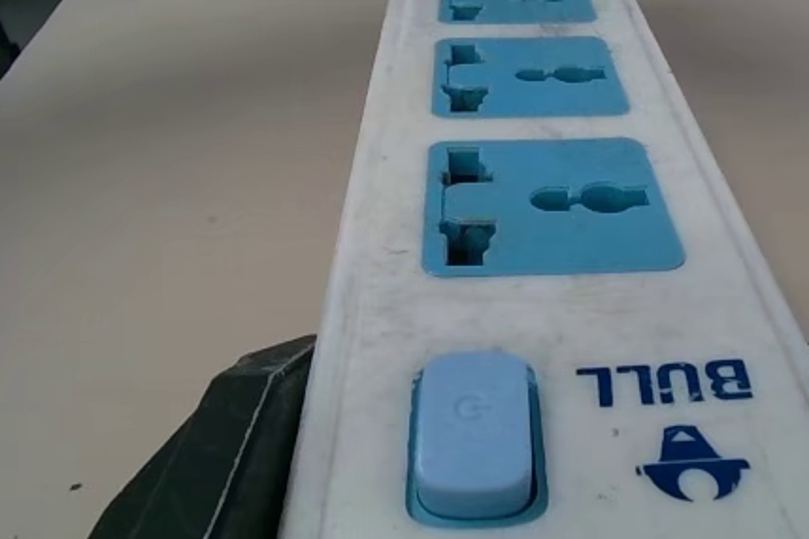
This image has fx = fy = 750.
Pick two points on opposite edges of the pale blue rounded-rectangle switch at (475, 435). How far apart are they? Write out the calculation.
Real span ≈ 1.7 cm
Edge pixels: (475, 351), (475, 522)
Span in pixels = 522 − 351 = 171 px
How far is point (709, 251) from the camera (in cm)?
9.1
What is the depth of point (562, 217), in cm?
9.8
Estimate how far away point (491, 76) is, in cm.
13.1
